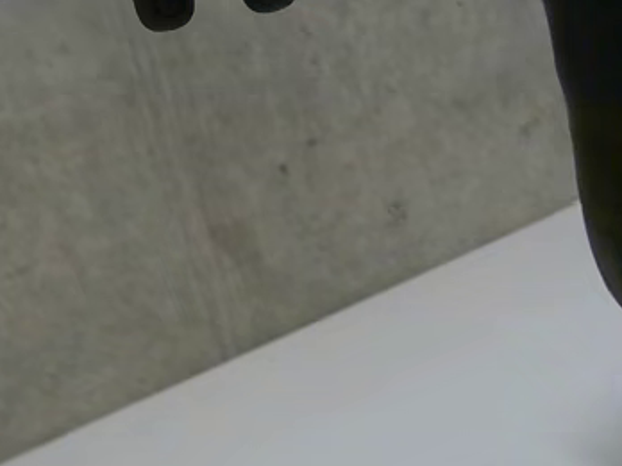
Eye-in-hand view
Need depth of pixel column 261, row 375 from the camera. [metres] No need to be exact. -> about 0.61 m
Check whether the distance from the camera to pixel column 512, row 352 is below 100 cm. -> yes
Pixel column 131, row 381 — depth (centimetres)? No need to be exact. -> about 61 cm
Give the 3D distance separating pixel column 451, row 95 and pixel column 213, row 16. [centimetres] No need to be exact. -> about 28 cm
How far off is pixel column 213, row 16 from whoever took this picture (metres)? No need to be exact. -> about 0.62 m
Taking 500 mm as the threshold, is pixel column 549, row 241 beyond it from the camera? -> yes
